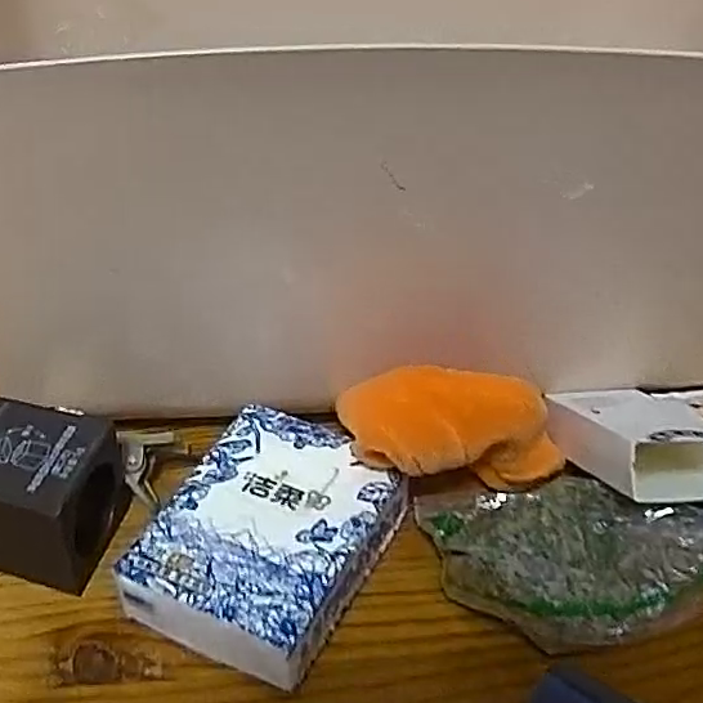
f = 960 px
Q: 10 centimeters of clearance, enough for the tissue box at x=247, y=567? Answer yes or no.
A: yes
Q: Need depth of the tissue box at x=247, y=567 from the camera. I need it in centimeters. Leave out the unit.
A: 21.3
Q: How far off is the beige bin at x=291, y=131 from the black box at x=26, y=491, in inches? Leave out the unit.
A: 4.0
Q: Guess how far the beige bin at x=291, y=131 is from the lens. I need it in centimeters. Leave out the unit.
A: 19.9
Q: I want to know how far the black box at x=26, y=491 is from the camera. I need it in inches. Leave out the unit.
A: 8.7
